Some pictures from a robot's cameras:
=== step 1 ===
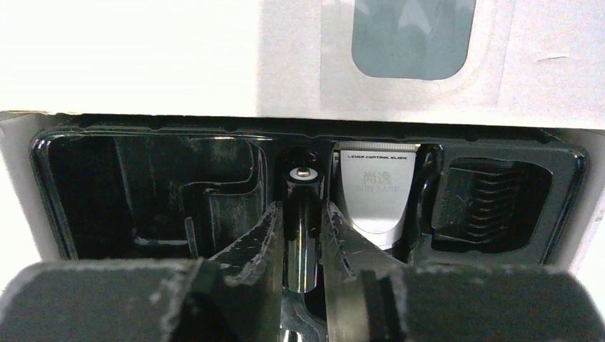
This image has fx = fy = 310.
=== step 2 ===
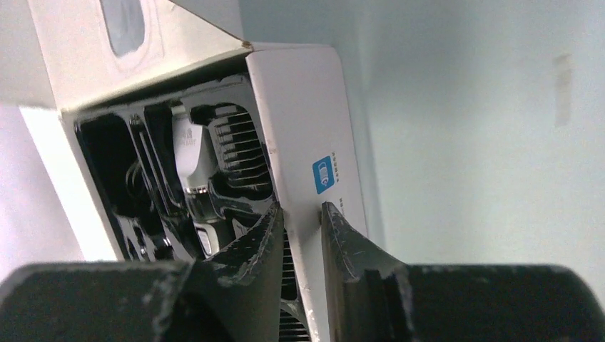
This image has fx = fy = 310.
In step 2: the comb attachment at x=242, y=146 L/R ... left
